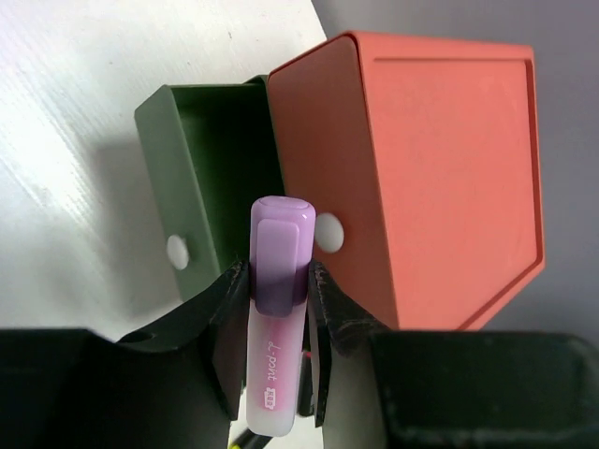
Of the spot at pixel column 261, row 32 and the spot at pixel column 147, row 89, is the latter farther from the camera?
No
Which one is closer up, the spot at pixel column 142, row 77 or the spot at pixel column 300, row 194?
spot at pixel column 300, row 194
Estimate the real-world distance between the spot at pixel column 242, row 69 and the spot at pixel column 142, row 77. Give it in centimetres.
10.6
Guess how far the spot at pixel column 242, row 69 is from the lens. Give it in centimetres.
38.0
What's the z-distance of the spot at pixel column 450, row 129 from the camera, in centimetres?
21.8
